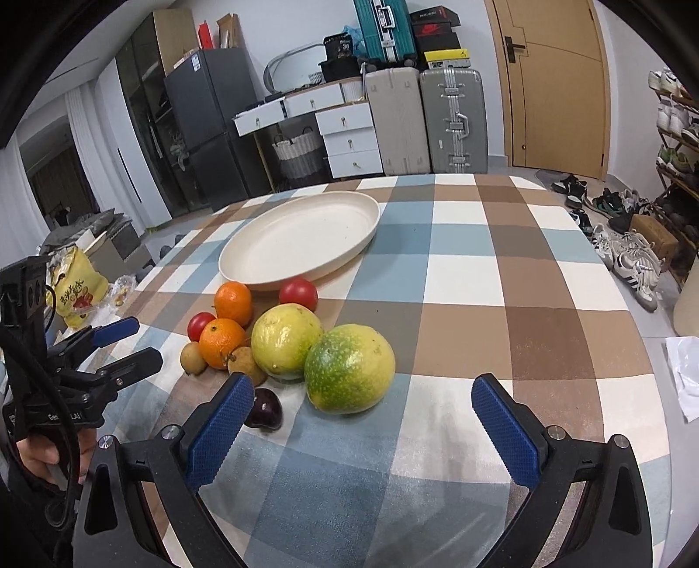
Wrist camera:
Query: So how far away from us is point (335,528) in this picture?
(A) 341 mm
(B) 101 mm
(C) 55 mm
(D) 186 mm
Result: (B)
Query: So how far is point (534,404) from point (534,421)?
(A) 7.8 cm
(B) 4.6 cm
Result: (A)
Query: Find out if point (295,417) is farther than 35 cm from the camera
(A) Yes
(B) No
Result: (B)
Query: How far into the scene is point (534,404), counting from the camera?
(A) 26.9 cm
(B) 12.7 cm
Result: (B)
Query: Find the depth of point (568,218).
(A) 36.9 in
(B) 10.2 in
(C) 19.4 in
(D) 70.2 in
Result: (B)
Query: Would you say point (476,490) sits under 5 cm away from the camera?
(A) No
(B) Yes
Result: (A)
